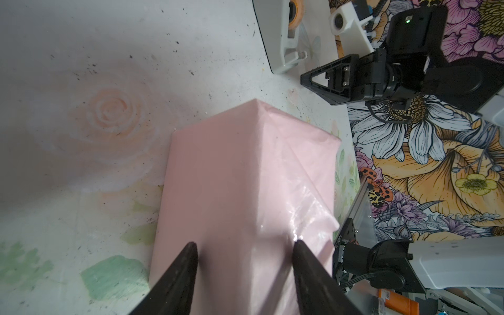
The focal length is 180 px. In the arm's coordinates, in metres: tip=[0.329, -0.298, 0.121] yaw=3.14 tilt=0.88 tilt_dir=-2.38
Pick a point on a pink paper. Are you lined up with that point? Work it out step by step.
Pink paper: pixel (247, 199)
Going straight down, the gripper lands at: (244, 254)
Error right in the picture ≈ -0.009 m
Error up in the picture ≈ 0.029 m
Picture right, in the arm's axes = (cos(yaw), sin(yaw)) = (cos(3.14), sin(3.14)) = (-1.000, 0.002)
Picture up, in the arm's axes = (-sin(yaw), cos(yaw)) = (-0.002, -1.000)
Move = error right × picture right + error up × picture up = -0.009 × (-1.000, 0.002) + 0.029 × (-0.002, -1.000) = (0.009, -0.029) m
Target = tip + move = (0.329, -0.298) + (0.009, -0.029) = (0.338, -0.327) m
Length of the move = √(0.009² + (-0.029)²) = 0.030 m
Lined up (within 0.02 m)? 0.030 ≥ 0.02, so no
